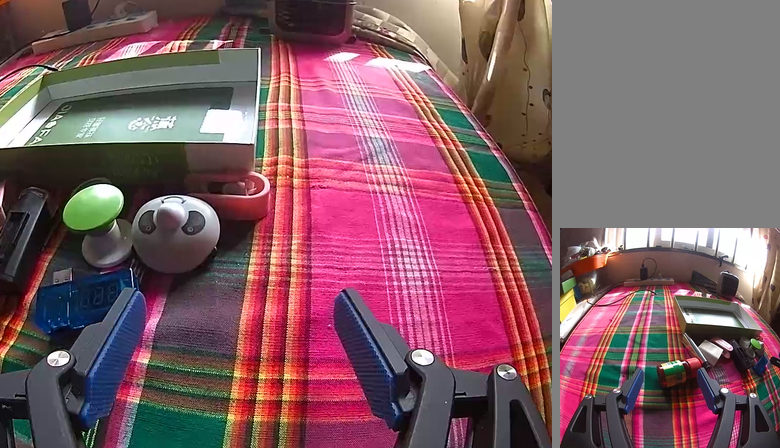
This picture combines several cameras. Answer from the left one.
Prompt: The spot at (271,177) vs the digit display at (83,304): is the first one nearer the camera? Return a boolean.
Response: False

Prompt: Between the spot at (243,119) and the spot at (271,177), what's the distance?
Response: 7 cm

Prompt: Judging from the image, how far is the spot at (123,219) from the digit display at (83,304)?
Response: 6 cm

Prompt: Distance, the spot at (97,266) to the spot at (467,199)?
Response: 24 cm

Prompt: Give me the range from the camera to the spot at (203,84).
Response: 27 cm

